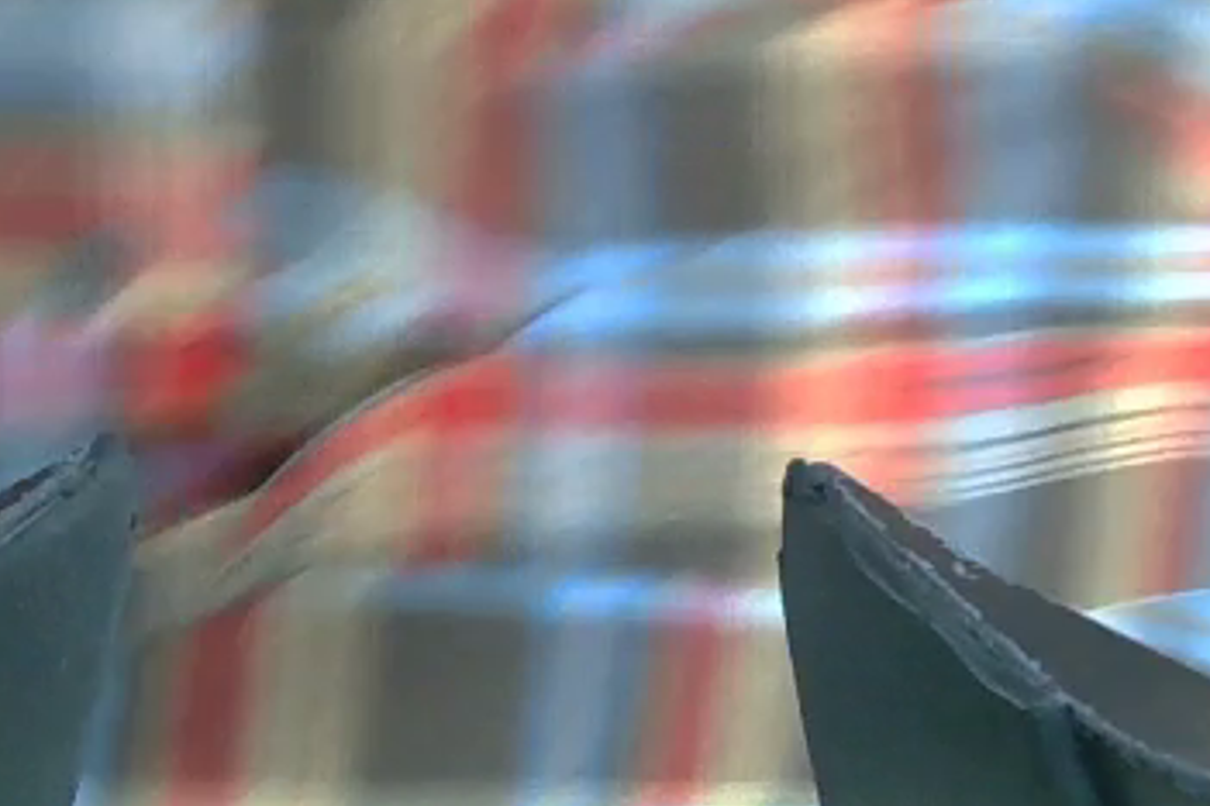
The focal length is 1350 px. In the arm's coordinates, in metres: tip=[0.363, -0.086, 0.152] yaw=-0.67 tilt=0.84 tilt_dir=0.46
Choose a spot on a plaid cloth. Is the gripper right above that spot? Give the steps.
Plaid cloth: at (505, 18)
Spot straight below the gripper: (199, 323)
Offset right in the image ≈ 0.072 m
Offset up in the image ≈ 0.062 m
Image right, in the arm's axes = (cos(yaw), sin(yaw)) = (cos(-0.67), sin(-0.67)) = (0.784, -0.621)
Image up, in the arm's axes = (-sin(yaw), cos(yaw)) = (0.621, 0.784)
Move = offset right · image right + offset up · image up = 0.072 · (0.784, -0.621) + 0.062 · (0.621, 0.784) = (0.095, 0.004) m
Goal = tip + move = (0.363, -0.086) + (0.095, 0.004) = (0.458, -0.082) m
Distance to move = √(0.095² + 0.004²) = 0.095 m
Lined up (within 0.02 m)? 0.095 ≥ 0.02, so no
